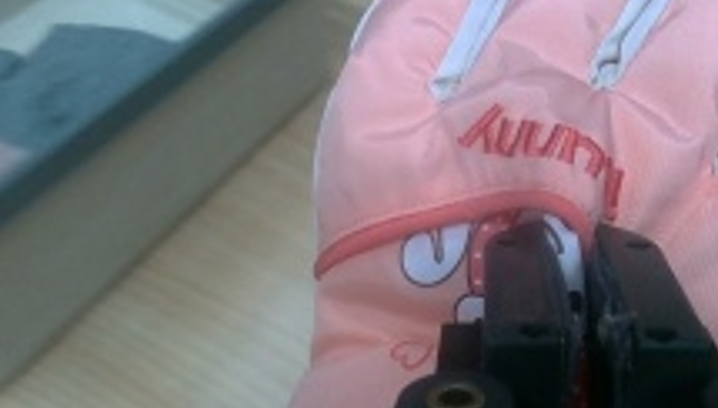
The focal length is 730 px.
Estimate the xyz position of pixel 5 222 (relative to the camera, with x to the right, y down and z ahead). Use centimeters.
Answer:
(-11.2, 0.7, 25.9)

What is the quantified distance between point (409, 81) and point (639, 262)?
0.264ft

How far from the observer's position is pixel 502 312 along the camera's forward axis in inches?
3.22

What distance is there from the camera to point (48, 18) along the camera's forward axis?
451 mm

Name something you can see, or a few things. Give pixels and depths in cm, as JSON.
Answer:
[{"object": "grey bin", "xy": [88, 255], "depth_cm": 31.0}]

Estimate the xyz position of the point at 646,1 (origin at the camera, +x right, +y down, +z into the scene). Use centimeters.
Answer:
(6.4, -4.5, 15.5)

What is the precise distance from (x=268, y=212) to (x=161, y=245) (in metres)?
0.05

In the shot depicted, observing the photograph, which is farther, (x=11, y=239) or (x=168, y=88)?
(x=168, y=88)

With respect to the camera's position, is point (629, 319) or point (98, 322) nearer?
point (629, 319)

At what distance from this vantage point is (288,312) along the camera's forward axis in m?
0.32

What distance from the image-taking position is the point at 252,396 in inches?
11.64

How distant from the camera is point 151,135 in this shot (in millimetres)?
305

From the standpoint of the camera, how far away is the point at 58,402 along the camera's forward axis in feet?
0.99

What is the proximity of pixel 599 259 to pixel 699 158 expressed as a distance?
0.139 ft

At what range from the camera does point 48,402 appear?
0.30m

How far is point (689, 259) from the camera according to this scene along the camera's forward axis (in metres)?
0.12

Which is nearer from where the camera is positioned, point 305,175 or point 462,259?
point 462,259
